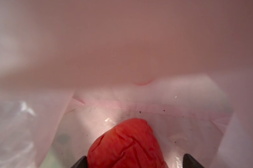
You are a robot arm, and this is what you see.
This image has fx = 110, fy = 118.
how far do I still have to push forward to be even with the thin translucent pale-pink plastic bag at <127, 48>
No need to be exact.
About 0.09 metres.
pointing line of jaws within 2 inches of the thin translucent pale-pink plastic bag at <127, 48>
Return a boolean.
False
